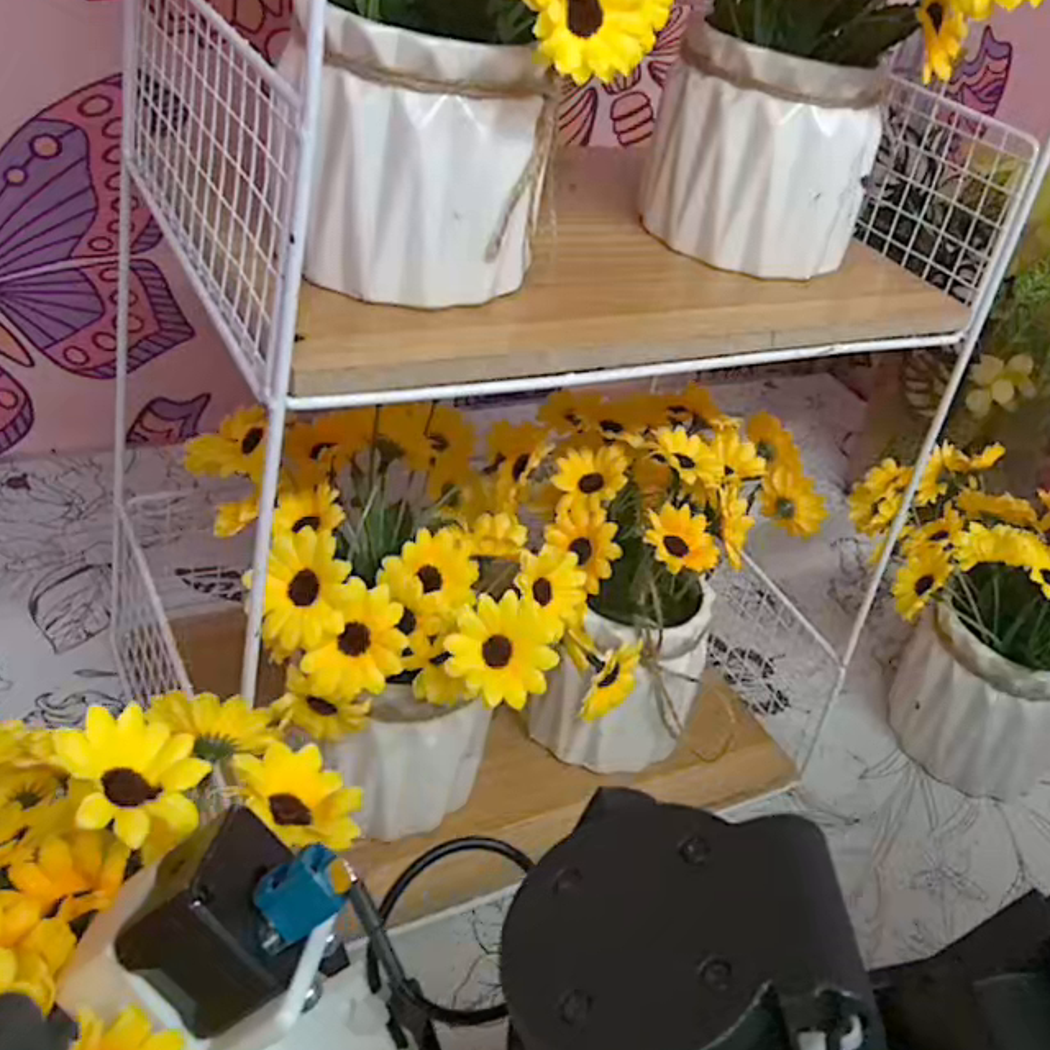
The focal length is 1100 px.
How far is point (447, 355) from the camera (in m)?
0.34
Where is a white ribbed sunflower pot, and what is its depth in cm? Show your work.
Pixel: (775, 125)
Endpoints: (658, 128), (863, 189)
Apparent span = √((863 - 658)² + (189 - 128)²) = 214 px
Physical span ≈ 8.5 cm
Depth = focal length × physical span / apparent span = 1100 × 8.5 / 214 = 43.7 cm
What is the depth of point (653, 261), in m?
0.44
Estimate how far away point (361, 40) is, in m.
0.32
